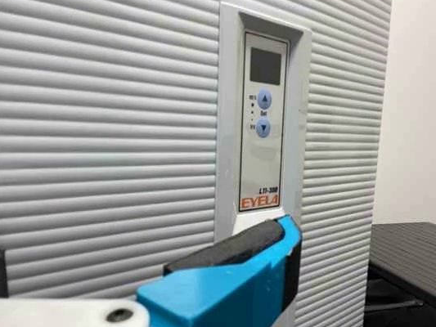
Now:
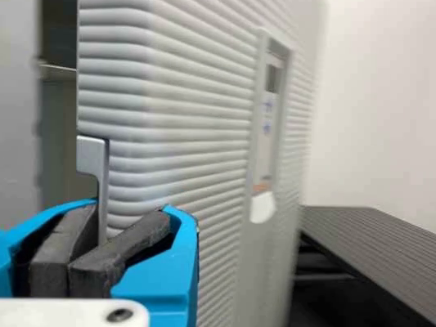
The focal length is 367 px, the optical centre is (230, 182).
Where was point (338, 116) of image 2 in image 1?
[394, 118]
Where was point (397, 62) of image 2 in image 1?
out of view
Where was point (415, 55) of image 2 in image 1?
out of view
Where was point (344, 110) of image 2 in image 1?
[401, 111]
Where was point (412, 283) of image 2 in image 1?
out of view
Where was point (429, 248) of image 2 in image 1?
out of view
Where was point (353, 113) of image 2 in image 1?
[412, 113]
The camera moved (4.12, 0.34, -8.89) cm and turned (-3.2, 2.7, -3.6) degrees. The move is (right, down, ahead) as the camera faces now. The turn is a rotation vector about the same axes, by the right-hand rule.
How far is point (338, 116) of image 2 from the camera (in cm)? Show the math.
Match in image 1: (394, 118)
Lens distortion: small
With the camera's turn undone = (394, 118) rotated by (3.2, -2.7, 3.6) degrees = (380, 108)
Parallax in x = 380 - 338 = 42 px
Pixels from centre = 380 - 230 = 150 px
Depth = (focal length * move right - pixels from centre * move ahead) / parallax = (367 * 4.12 - 150 * (-8.89)) / 42 = (1512.04 - (-1333.5)) / 42 = 2845.54 / 42 = 67.8 cm
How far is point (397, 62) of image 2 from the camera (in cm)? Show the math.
Match in image 1: out of view, so can't triangulate
Depth: about 70.1 cm
